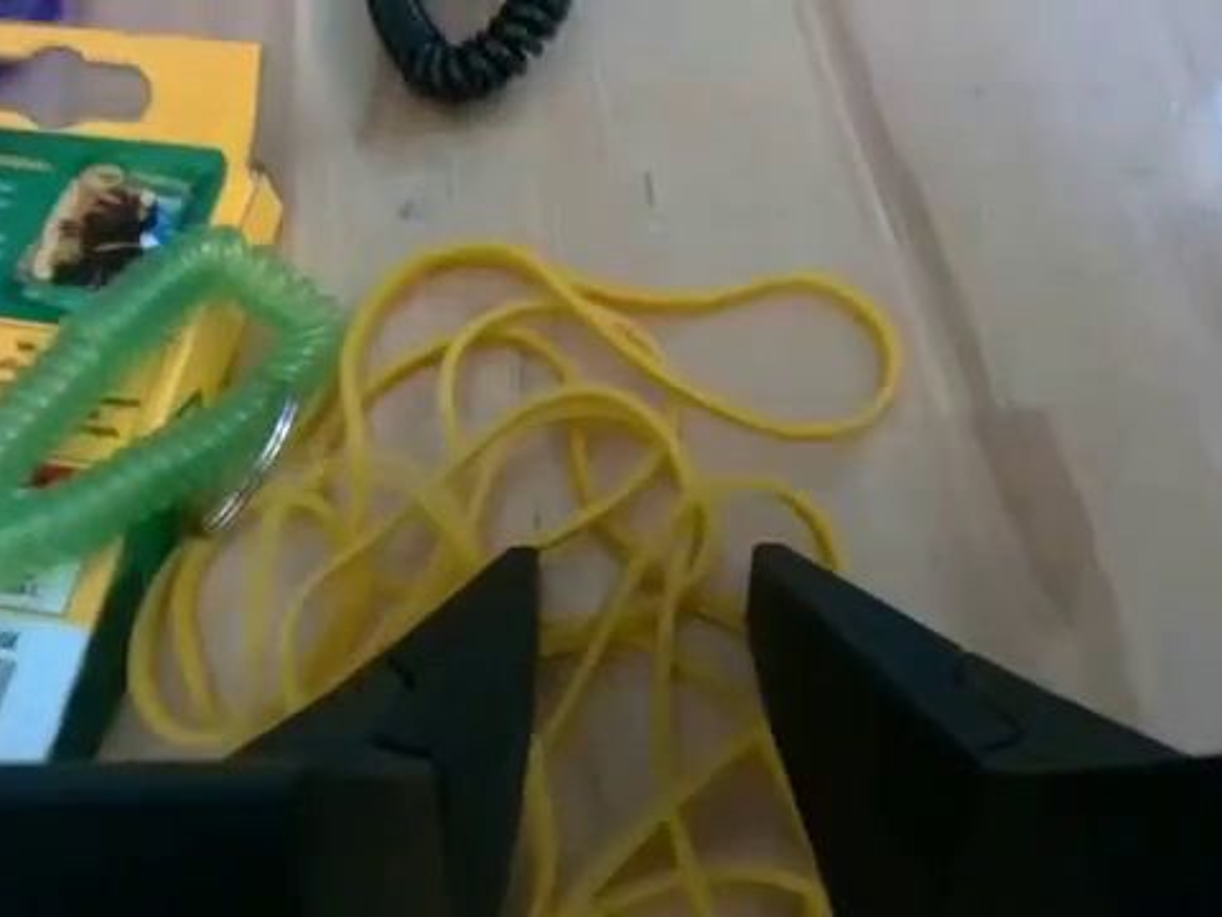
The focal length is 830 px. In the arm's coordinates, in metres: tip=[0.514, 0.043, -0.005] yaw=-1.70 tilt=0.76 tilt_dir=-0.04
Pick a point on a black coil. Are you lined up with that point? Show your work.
Black coil: at (467, 39)
Spot straight below the gripper: (663, 597)
Offset right in the image ≈ -0.029 m
Offset up in the image ≈ 0.093 m
Image right, in the arm's axes = (cos(yaw), sin(yaw)) = (cos(-1.70), sin(-1.70)) = (-0.129, -0.992)
Image up, in the arm's axes = (-sin(yaw), cos(yaw)) = (0.992, -0.129)
Move = offset right × image right + offset up × image up = -0.029 × (-0.129, -0.992) + 0.093 × (0.992, -0.129) = (0.096, 0.017) m
New position = tip + move = (0.514, 0.043) + (0.096, 0.017) = (0.610, 0.060) m
Length of the move = √(0.096² + 0.017²) = 0.097 m
Lined up (within 0.02 m)? 0.097 ≥ 0.02, so no
